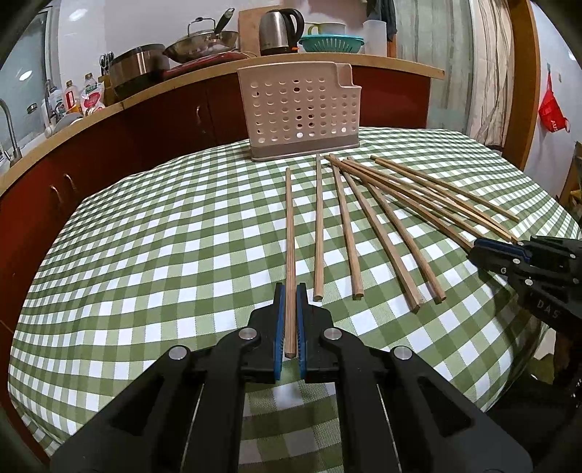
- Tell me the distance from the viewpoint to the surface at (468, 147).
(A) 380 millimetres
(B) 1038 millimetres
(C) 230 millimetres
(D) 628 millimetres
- A
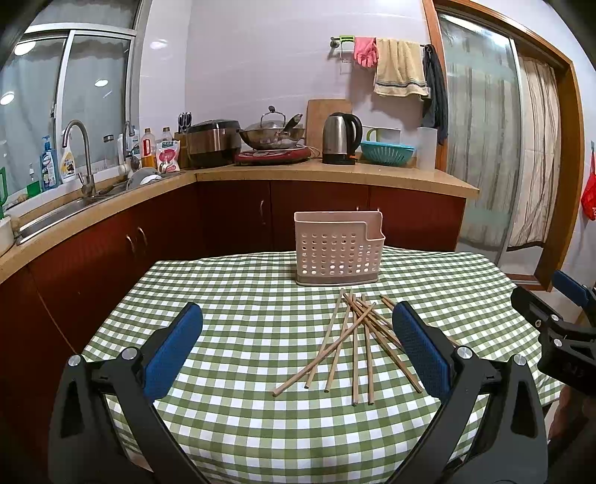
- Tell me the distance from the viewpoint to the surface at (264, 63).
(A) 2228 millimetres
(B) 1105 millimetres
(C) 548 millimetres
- B
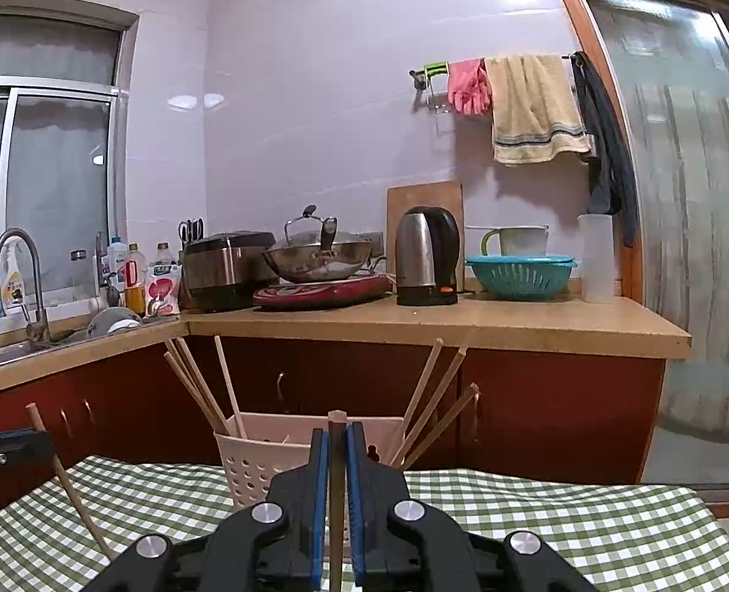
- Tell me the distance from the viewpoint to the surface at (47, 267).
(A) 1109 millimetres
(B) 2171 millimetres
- A
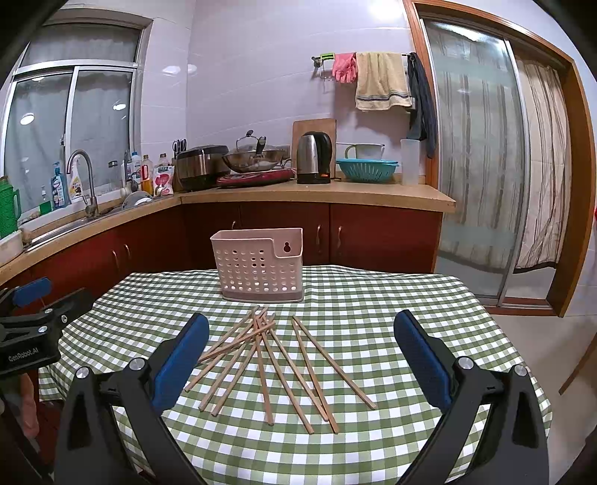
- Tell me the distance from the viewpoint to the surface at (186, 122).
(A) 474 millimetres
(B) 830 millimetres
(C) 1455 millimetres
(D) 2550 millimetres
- C
